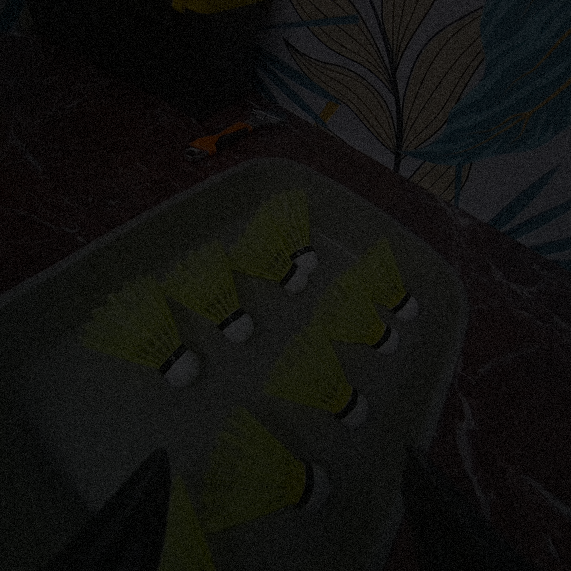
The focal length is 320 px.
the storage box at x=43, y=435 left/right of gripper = left
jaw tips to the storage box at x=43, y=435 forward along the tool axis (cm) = 8.3
